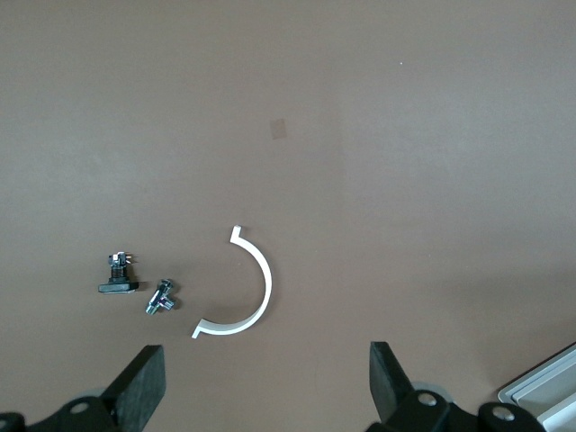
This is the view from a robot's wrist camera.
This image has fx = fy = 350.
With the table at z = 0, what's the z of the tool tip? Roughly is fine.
40 cm
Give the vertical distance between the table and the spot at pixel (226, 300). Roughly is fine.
0 cm
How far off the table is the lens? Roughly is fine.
56 cm
